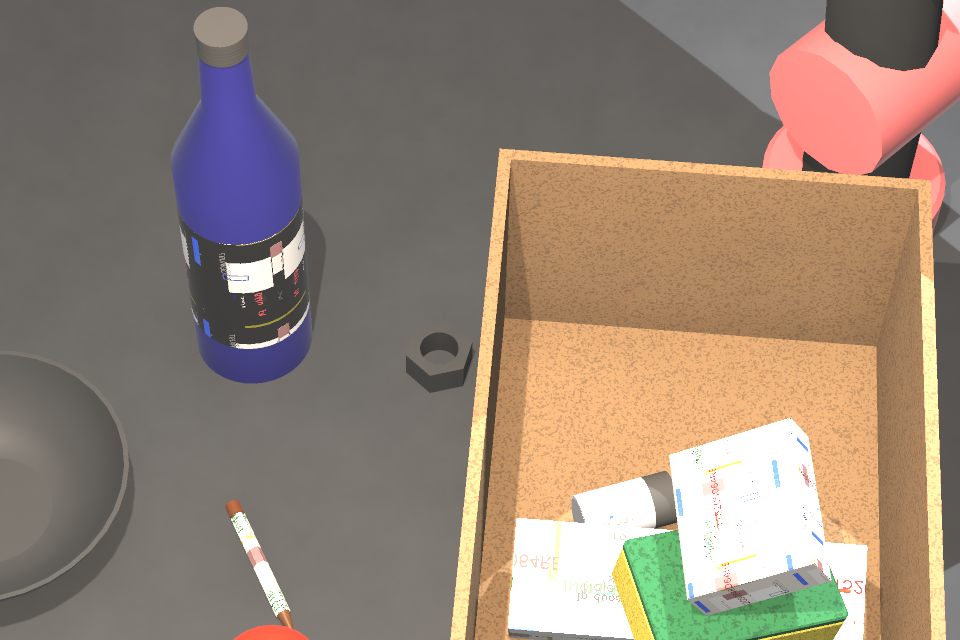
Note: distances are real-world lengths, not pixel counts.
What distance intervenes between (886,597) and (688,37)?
0.480m

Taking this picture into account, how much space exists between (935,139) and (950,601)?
367mm

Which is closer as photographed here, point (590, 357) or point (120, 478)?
point (120, 478)

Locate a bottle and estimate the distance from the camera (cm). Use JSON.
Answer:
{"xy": [241, 215], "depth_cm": 140.1}

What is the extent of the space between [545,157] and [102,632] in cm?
39.2

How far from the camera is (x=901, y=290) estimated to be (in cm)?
146.9

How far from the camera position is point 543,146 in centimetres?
166.4

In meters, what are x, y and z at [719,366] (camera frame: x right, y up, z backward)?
(0.156, -0.030, -1.556)

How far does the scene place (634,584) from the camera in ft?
4.395

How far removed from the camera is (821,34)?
4.901 ft

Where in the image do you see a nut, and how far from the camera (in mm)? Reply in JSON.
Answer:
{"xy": [439, 341], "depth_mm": 1556}

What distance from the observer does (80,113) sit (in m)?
1.674

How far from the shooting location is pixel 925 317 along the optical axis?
1377 mm

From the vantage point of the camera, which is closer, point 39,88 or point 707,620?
point 707,620

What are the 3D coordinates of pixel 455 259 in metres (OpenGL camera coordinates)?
(-0.016, 0.041, -1.606)

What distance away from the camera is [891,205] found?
1.445 meters

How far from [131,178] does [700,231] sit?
1.350ft

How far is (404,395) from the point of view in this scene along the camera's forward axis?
1543 millimetres

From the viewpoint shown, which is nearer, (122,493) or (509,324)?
(122,493)
